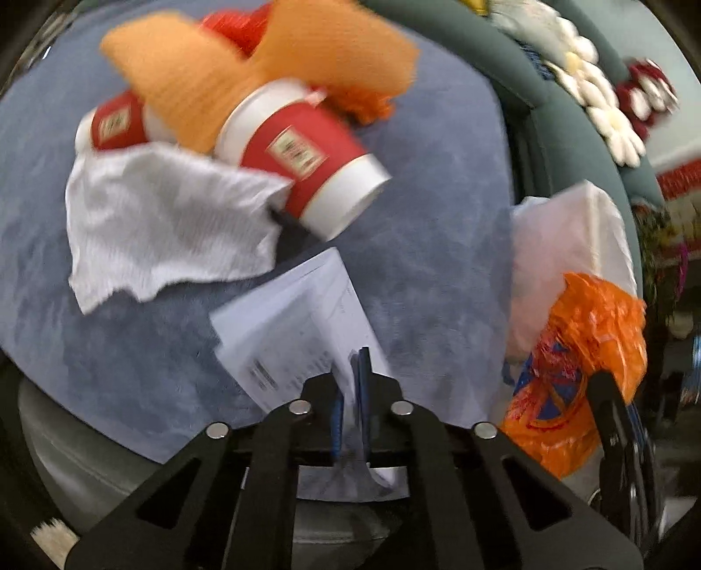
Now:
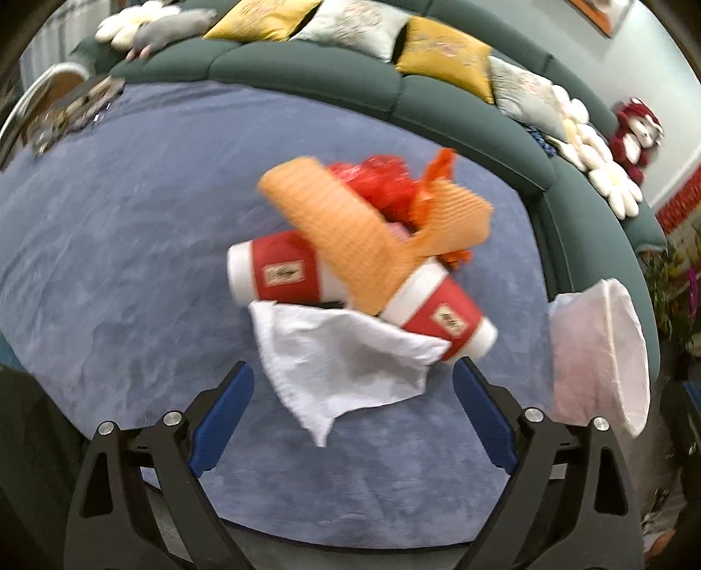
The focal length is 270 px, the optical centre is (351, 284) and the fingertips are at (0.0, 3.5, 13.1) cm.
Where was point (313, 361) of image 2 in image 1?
[128, 217]
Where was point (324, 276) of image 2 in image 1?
[149, 119]
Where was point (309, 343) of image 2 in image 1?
[120, 194]
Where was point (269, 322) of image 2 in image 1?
[78, 173]
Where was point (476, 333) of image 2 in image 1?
[344, 172]
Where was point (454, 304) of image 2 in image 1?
[307, 131]
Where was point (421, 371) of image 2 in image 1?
[265, 234]
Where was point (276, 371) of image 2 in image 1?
[84, 230]
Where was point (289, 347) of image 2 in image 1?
[99, 201]
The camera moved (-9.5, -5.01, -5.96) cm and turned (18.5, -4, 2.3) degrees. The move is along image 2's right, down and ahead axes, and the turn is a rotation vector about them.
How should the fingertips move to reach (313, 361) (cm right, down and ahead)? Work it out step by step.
Match in image 1: (128, 217)
Lens distortion: too large to triangulate
Depth by eye ≈ 18.4 cm
Right of the camera ≈ -2.6 cm
Down from the camera ≈ 5.4 cm
From the fingertips = (right, down, depth) - fingertips = (-2.6, 5.4, 18.4) - (0.0, 3.5, 13.1) = (-2.6, 1.9, 5.3) cm
Between the fingers? no
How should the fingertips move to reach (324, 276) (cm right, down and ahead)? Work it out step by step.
Match in image 1: (149, 119)
Lens distortion: too large to triangulate
Depth by eye ≈ 19.4 cm
Right of the camera = (x - centre x) × depth / focal length = (324 - 351) × 19.4 / 270 = -1.9 cm
Down from the camera = (y - centre y) × depth / focal length = (276 - 284) × 19.4 / 270 = -0.6 cm
From the fingertips = (right, down, depth) - fingertips = (-1.9, -0.6, 19.4) - (0.0, 3.5, 13.1) = (-1.9, -4.1, 6.3) cm
Between the fingers? no
